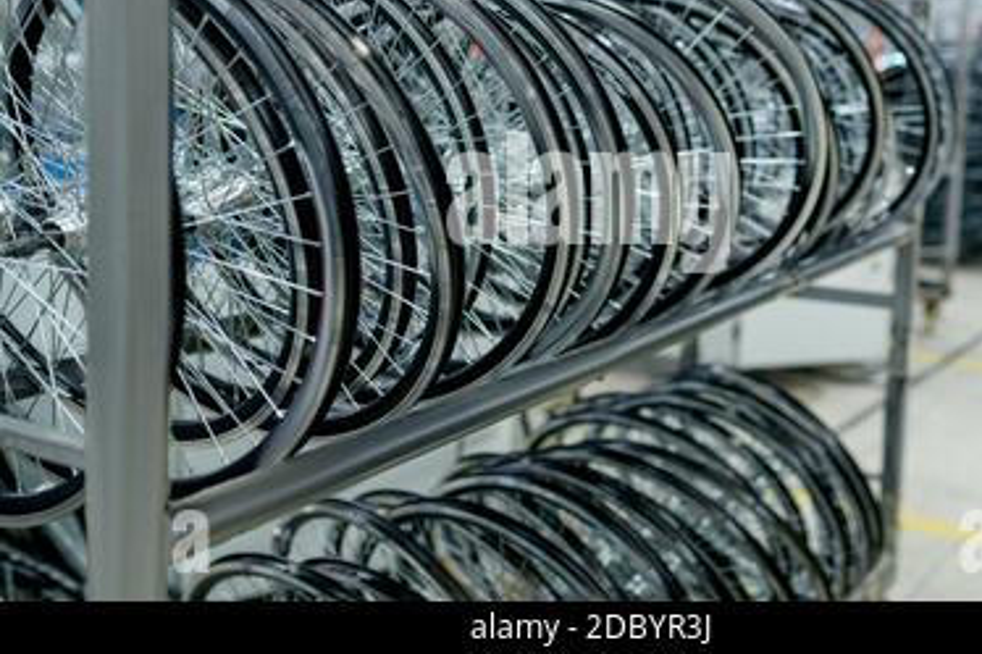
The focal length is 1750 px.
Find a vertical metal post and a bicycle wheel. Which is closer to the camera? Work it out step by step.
Vertical metal post: at (899, 382), depth: about 386.8 cm
Bicycle wheel: at (245, 240), depth: about 242.8 cm
Compare the depths: 242.8 < 386.8
Answer: bicycle wheel
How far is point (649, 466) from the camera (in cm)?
325.8
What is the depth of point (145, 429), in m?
2.053
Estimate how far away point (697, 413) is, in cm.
355.6
